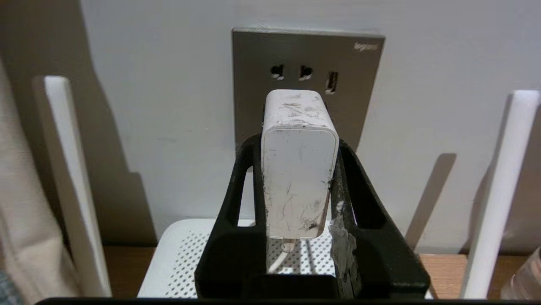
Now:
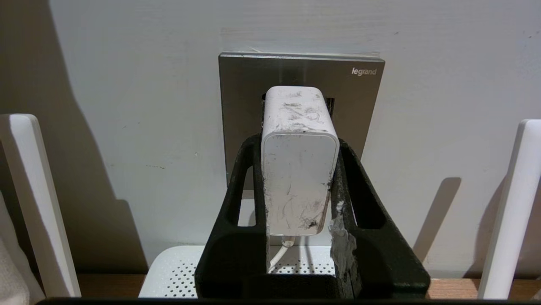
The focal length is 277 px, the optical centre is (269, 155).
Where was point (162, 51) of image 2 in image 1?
[178, 26]
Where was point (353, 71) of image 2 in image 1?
[356, 46]
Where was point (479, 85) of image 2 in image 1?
[472, 63]
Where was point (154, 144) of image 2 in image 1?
[167, 117]
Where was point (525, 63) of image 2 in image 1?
[515, 42]
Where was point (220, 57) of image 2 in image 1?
[233, 32]
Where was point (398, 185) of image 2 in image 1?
[396, 160]
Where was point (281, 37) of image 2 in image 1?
[289, 14]
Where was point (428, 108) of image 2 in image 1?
[425, 85]
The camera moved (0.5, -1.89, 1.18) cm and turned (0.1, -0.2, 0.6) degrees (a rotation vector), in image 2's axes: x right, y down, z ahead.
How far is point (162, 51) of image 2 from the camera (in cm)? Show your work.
In image 1: (178, 26)
Lens distortion: small
Without the rotation = (178, 26) rotated by (-0.1, 0.2, -0.6) degrees = (178, 28)
Shift in y = 28 - 51 = -23 px
Pixels from centre = 28 - 155 = -127 px
Depth = (focal length * move down - pixels from centre * move ahead) / shift = (277 * (-1.89) - (-127) * 1.18) / (-23) = (-523.53 - (-149.86)) / (-23) = -373.67 / (-23) = 16.2 cm
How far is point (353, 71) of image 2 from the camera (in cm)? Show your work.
In image 1: (356, 46)
Lens distortion: small
Without the rotation = (356, 46) rotated by (-0.1, 0.2, -0.6) degrees = (356, 46)
Shift in y = 46 - 71 = -25 px
Pixels from centre = 46 - 155 = -109 px
Depth = (focal length * move down - pixels from centre * move ahead) / shift = (277 * (-1.89) - (-109) * 1.18) / (-25) = (-523.53 - (-128.62)) / (-25) = -394.91 / (-25) = 15.8 cm
